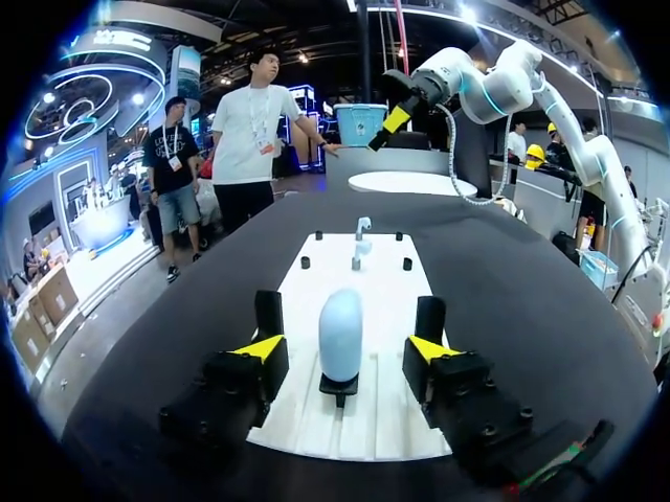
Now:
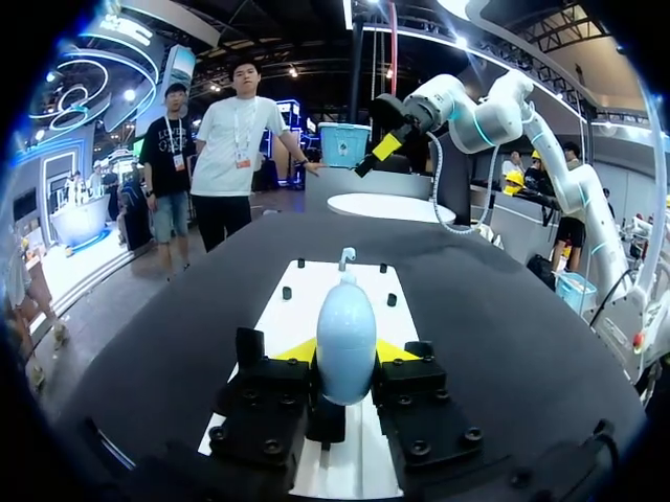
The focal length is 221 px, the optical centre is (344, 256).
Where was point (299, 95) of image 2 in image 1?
[312, 80]
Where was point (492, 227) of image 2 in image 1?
[515, 202]
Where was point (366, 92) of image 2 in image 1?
[379, 72]
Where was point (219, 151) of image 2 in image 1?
[236, 140]
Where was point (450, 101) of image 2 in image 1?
[458, 73]
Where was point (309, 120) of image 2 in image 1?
[325, 104]
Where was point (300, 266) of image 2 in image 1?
[318, 238]
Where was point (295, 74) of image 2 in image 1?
[306, 60]
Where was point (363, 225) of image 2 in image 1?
[383, 199]
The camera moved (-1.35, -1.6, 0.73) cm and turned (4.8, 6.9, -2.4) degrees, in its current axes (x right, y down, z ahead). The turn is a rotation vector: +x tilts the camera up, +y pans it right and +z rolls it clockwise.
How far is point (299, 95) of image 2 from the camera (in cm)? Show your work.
Same point in image 1: (312, 80)
Lens distortion: too large to triangulate
Estimated depth: about 469.5 cm
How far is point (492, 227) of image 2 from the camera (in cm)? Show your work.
Same point in image 1: (515, 202)
Lens distortion: too large to triangulate
Estimated depth: about 184.4 cm
